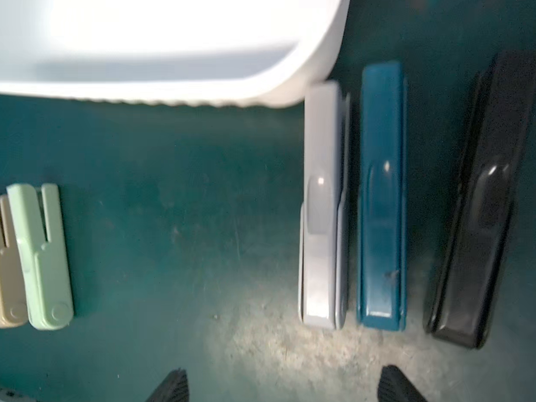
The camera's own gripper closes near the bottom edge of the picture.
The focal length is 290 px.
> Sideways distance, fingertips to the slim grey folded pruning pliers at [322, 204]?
right: 2.8 centimeters
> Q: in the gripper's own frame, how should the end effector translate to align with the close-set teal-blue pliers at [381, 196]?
right: 5.6 centimeters, then up: 3.4 centimeters
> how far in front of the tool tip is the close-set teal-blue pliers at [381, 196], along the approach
8.9 centimeters
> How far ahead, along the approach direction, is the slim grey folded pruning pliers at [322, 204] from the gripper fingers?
10.6 centimeters
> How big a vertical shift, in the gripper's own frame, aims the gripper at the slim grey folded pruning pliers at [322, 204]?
up: 2.2 centimeters
